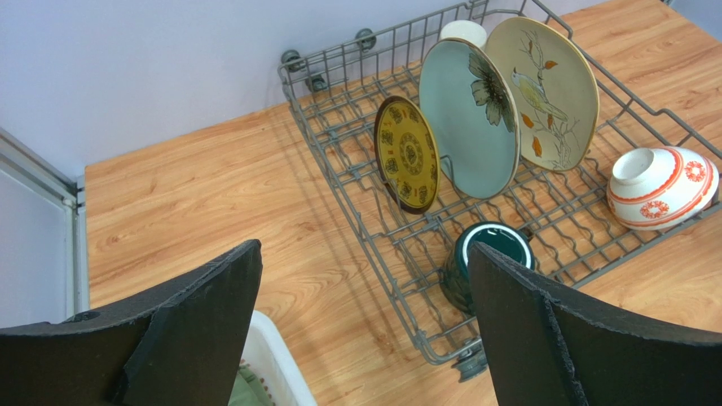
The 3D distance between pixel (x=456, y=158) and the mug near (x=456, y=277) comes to 18.4 centimeters.
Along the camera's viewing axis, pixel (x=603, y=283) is 45.3 centimeters out.
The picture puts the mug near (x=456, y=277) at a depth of 39.0 centimeters.
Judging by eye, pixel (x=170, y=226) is 51.0 centimeters from the camera.
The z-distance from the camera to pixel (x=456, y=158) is 50.3 centimeters.
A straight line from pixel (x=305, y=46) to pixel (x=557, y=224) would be 44.7 centimeters long.
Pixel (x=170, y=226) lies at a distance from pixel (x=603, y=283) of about 57.7 centimeters.
